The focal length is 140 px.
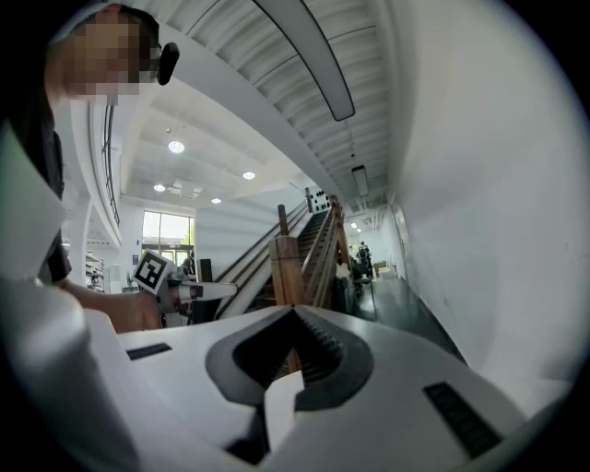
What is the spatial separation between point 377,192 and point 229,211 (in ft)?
10.948

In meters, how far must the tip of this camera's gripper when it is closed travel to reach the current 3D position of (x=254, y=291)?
2.557

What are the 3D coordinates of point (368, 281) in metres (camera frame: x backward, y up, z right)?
(-2.783, -0.995, 1.565)

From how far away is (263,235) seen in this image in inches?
117.06

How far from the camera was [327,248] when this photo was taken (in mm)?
1958

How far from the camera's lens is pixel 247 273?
7.731 feet

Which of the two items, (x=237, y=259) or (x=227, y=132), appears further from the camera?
(x=227, y=132)

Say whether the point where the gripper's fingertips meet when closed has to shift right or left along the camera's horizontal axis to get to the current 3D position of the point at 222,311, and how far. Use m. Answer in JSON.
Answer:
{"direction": "left", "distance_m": 1.096}

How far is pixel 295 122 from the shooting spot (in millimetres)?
1337

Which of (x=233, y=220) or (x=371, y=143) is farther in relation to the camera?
(x=233, y=220)

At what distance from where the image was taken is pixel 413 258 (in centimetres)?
214.0

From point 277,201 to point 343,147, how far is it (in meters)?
2.354

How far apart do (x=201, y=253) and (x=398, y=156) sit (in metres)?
3.138

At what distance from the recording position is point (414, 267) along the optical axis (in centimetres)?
216.6

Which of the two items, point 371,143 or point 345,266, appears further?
point 345,266

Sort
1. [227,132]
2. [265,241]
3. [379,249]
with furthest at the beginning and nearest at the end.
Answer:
[379,249] > [227,132] > [265,241]

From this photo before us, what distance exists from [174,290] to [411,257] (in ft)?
10.710

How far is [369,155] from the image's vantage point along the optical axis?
2.051 metres

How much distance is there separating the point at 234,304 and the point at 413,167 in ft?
10.122

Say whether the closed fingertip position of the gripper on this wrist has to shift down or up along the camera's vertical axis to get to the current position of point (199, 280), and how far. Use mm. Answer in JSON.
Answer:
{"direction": "down", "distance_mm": 534}

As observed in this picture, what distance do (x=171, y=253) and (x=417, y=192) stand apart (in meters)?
8.949

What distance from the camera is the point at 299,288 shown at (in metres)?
0.902

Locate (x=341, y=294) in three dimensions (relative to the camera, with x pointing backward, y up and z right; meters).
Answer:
(-1.993, -0.895, 0.684)

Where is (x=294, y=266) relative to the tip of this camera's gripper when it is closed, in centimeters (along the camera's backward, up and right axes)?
(-81.6, -15.3, -1.1)

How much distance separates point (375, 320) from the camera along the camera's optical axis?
179.7 centimetres

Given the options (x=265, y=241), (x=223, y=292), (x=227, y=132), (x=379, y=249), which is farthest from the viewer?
(x=379, y=249)

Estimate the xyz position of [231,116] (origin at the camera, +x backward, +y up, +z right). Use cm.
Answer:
(-338.0, 384.4, -209.1)
